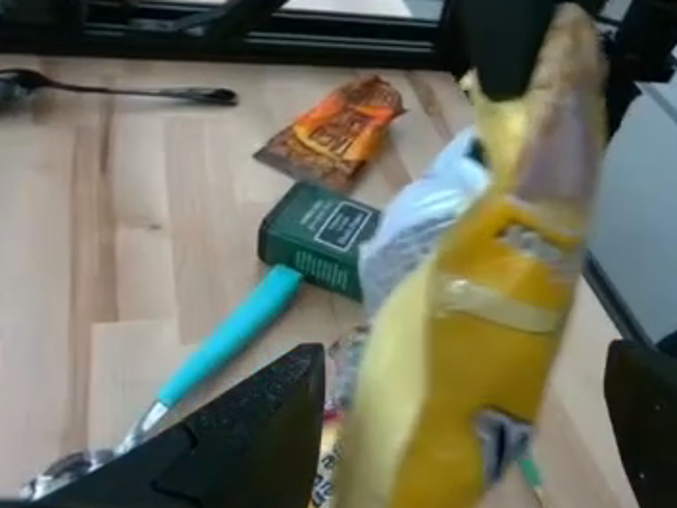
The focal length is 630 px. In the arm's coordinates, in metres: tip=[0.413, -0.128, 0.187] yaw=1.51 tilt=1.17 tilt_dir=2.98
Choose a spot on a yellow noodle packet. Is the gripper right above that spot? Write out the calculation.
Yellow noodle packet: pixel (468, 322)
Spot straight below the gripper: (468, 366)
Error right in the picture ≈ -0.004 m
Error up in the picture ≈ 0.000 m
Picture right, in the arm's axes = (cos(yaw), sin(yaw)) = (cos(1.51), sin(1.51)) = (0.061, 0.998)
Picture up, in the arm's axes = (-sin(yaw), cos(yaw)) = (-0.998, 0.061)
Move = error right × picture right + error up × picture up = -0.004 × (0.061, 0.998) + 0.000 × (-0.998, 0.061) = (0.000, -0.004) m
Goal = tip + move = (0.413, -0.128) + (0.000, -0.004) = (0.413, -0.132) m
Distance to move = √(0.000² + (-0.004)²) = 0.004 m
Lined up (within 0.02 m)? 0.004 < 0.02, so yes
